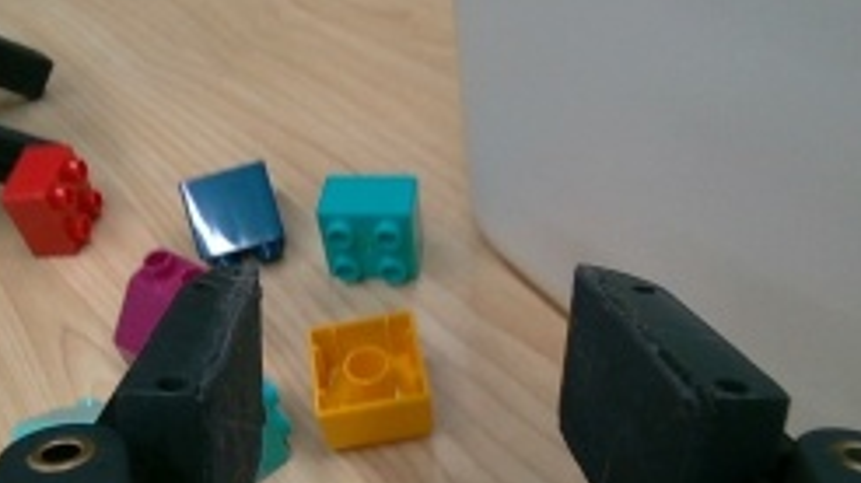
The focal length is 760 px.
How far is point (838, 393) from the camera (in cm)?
15.2
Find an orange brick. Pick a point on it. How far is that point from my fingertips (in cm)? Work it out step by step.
Where the fingertips would meet: at (411, 345), depth ≈ 11.2 cm
Orange brick: at (369, 383), depth ≈ 21.4 cm
Forward = object depth − fingertip depth = 21.4 − 11.2 = 10.2 cm
Right of the fingertips ≈ -0.4 cm
Down from the fingertips ≈ 1.7 cm
Straight-line distance = √(forward² + right² + down²) = √(10.2² + (-0.4)² + 1.7²) = 10.3 cm
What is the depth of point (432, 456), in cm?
21.9
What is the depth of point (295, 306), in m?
0.265
